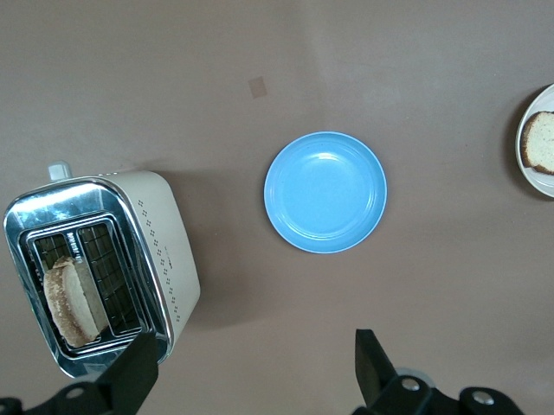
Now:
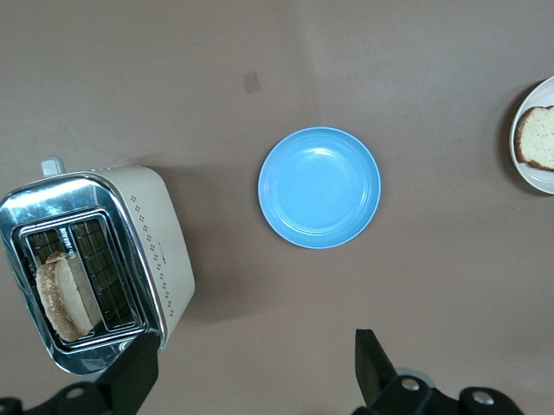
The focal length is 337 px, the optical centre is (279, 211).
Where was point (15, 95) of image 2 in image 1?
[22, 100]
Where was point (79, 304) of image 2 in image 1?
[85, 309]
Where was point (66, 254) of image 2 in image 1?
[73, 259]
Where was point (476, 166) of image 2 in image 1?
[482, 171]
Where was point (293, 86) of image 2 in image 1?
[299, 91]
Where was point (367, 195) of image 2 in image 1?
[373, 200]
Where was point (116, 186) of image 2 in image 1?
[123, 190]
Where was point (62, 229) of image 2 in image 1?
[70, 234]
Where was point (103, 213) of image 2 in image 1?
[110, 217]
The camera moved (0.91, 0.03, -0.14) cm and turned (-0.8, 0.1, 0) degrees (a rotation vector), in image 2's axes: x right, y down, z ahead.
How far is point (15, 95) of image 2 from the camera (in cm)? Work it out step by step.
Same point in image 1: (22, 100)
Lens distortion: small
With the camera's turn undone = (22, 100) rotated by (0.8, -0.1, 0) degrees = (20, 95)
Shift in x = 20 - 15 = 5 px, too small to triangulate
Estimated depth ≈ 53.1 cm
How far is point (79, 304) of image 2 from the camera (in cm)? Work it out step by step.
Same point in image 1: (85, 309)
Lens distortion: small
With the camera's turn undone = (85, 309) rotated by (0.8, -0.1, 0) degrees = (85, 304)
Shift in x = 85 - 79 = 6 px, too small to triangulate
Estimated depth ≈ 38.3 cm
